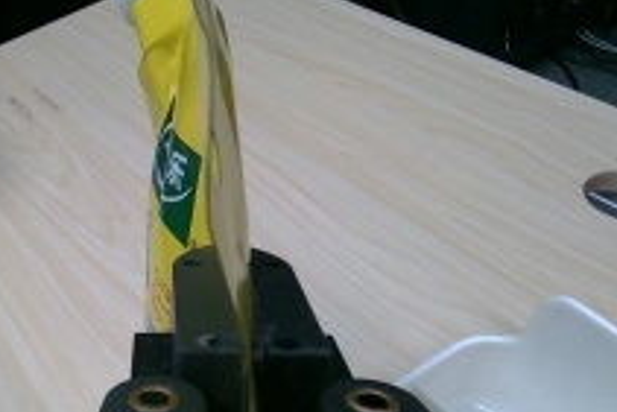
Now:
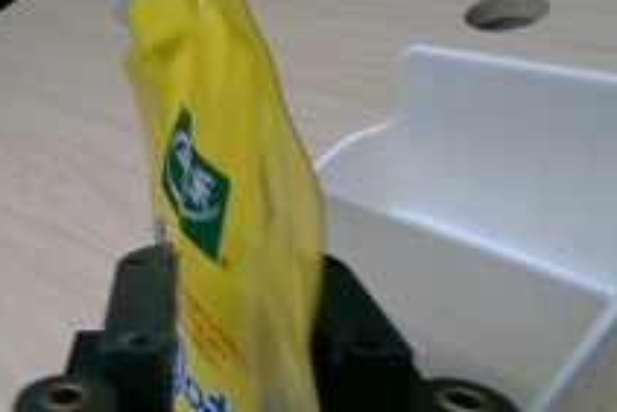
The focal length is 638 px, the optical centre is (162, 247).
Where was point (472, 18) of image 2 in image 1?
[589, 187]
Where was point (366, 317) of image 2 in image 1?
on the gripper
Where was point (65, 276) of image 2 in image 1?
hidden
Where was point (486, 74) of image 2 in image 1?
out of view
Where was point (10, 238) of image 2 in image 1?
[89, 294]
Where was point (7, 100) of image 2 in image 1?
[99, 120]
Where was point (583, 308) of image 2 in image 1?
out of view
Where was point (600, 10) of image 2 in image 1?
out of view
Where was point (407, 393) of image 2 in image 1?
on the gripper
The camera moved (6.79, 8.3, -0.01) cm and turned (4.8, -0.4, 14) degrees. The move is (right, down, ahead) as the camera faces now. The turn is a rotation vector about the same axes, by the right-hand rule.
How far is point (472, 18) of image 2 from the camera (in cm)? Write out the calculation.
Same point in image 1: (589, 187)
Lens distortion: small
Corrected for the turn = (589, 187) rotated by (-4.8, 0.4, -14) degrees = (570, 139)
Disparity in y = 139 - 18 = 121 px
Pixels from centre = 139 - 247 = -108 px
Depth = (focal length · move down - pixels from centre · move ahead) / disparity = (638 · 8.3 - (-108) · (-0.01)) / 121 = (5295.4 - 1.08) / 121 = 5294.32 / 121 = 43.8 cm
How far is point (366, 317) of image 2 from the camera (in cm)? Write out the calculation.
Same point in image 1: it moves with the camera, so can't triangulate
Depth ≈ 8.2 cm
